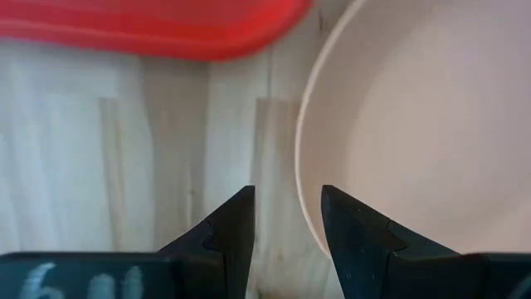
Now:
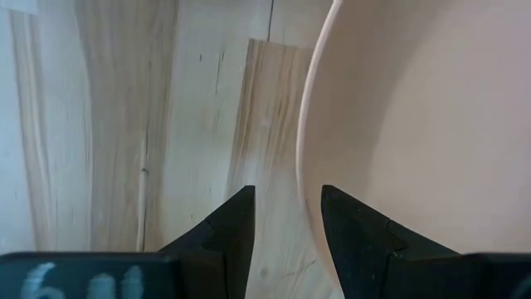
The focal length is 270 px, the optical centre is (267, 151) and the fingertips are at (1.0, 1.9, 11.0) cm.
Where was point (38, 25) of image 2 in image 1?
[118, 107]
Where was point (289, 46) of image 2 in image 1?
[282, 100]
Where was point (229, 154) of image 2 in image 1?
[249, 174]
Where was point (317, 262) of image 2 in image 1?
[319, 244]
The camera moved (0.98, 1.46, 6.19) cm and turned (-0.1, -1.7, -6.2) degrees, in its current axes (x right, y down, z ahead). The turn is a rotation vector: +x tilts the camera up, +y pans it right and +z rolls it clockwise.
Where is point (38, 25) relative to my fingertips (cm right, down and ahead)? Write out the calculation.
Same point in image 1: (118, 107)
Lens distortion: small
Without the rotation = (118, 107) rotated by (0.1, 1.7, 6.2) degrees = (134, 92)
Parallax in x = 134 - 38 = 96 px
Pixels from centre = 134 - 267 = -133 px
Depth = (focal length · move right - pixels from centre · move ahead) / parallax = (270 · 0.98 - (-133) · 6.19) / 96 = (264.6 - (-823.27)) / 96 = 1087.87 / 96 = 11.3 cm
Right of the camera ≈ -9.7 cm
Down from the camera ≈ -5.4 cm
Offset = (right, down, depth) - fingertips = (-9.7, -5.4, 11.3) - (1.0, 1.9, 11.0) = (-10.7, -7.3, 0.3) cm
Would the fingertips close on that exact spot? no
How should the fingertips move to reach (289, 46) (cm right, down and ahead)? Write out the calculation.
Same point in image 1: (282, 100)
Lens distortion: small
Without the rotation = (282, 100) rotated by (0.1, 1.7, 6.2) degrees = (296, 102)
Parallax in y = 102 - 46 = 56 px
Pixels from centre = 102 - 151 = -49 px
Depth = (focal length · move down - pixels from centre · move ahead) / parallax = (270 · 1.46 - (-49) · 6.19) / 56 = (394.2 - (-303.31)) / 56 = 697.51 / 56 = 12.5 cm
Right of the camera = (x - centre x) · depth / focal length = (289 - 267) · 12.5 / 270 = 1.0 cm
Down from the camera = (y - centre y) · depth / focal length = (46 - 151) · 12.5 / 270 = -4.9 cm
Offset = (right, down, depth) - fingertips = (1.0, -4.9, 12.5) - (1.0, 1.9, 11.0) = (0.0, -6.8, 1.5) cm
Would the fingertips close on that exact spot? no
